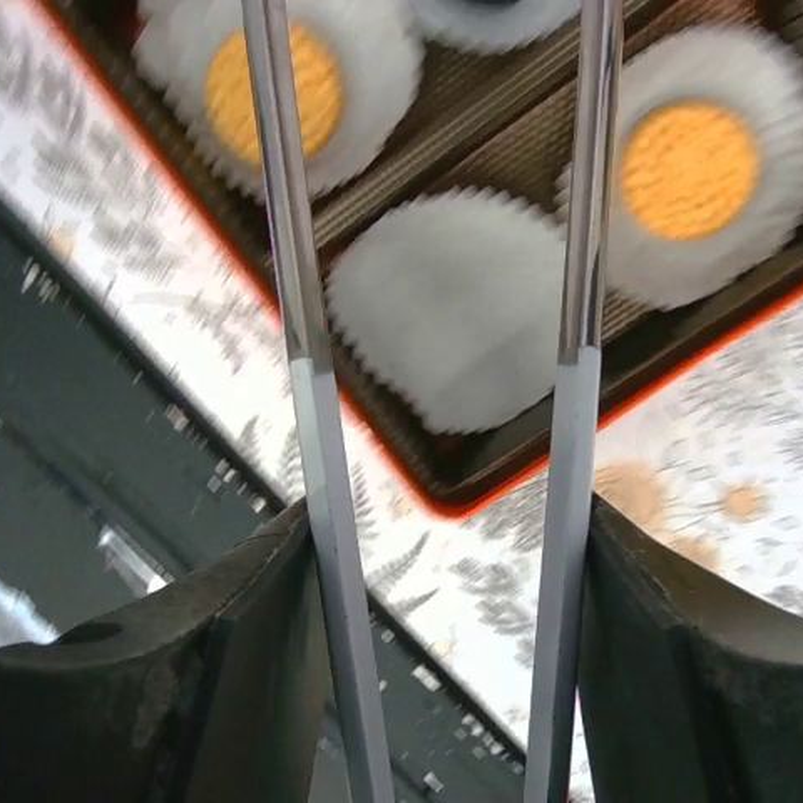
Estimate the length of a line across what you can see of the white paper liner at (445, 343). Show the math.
Physical size ~ 9.1 cm
Endpoints: (445, 193), (445, 432)
Size in pixels = 432 - 193 = 239 px
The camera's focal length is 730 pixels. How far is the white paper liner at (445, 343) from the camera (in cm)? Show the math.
Depth = focal length * physical size / size in pixels = 730 * 9.1 / 239 = 27.8 cm
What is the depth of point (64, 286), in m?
0.290
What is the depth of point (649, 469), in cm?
30.8
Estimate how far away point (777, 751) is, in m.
0.053
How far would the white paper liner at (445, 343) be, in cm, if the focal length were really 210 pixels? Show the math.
Depth = focal length * physical size / size in pixels = 210 * 9.1 / 239 = 8.0 cm
